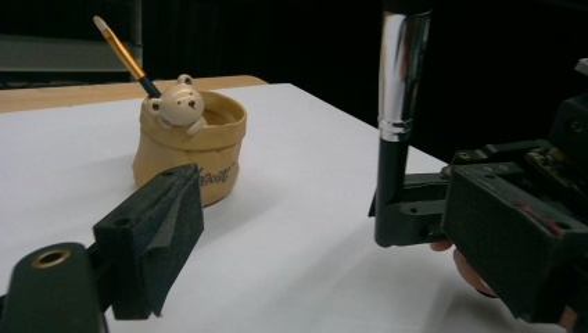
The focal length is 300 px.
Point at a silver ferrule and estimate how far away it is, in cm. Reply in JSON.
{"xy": [405, 31], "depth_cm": 8.8}
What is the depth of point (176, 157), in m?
0.212
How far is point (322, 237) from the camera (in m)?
0.263
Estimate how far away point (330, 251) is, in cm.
25.2
